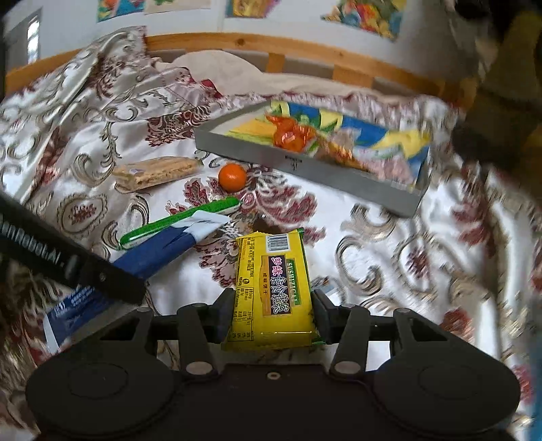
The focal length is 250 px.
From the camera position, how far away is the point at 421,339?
0.070 meters

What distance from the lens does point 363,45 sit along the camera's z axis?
57.1cm

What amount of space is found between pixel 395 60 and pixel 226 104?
0.537m

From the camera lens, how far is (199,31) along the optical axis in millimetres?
594

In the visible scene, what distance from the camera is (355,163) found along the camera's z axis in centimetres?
28.8

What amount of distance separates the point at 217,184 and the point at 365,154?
0.243 metres

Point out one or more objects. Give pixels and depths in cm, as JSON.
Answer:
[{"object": "tray", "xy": [305, 170], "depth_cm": 31.6}, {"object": "orange shiny wrapped snack", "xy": [291, 136], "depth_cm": 33.5}, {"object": "yellow snack pack", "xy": [273, 288], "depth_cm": 14.2}]

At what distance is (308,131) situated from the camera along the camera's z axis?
0.337 metres

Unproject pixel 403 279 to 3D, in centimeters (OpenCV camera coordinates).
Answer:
(12.9, 4.5, 22.8)

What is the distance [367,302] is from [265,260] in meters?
0.108

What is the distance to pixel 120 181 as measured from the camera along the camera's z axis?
27.7cm

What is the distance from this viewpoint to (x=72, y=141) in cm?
27.8

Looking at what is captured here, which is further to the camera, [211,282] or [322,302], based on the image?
[211,282]

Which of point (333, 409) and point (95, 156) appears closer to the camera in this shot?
point (333, 409)

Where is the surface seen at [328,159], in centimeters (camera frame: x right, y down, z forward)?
(6.8, -9.3, 30.5)

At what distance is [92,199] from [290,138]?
0.279 meters

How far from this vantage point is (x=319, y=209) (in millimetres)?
286

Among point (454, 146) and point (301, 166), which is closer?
point (301, 166)
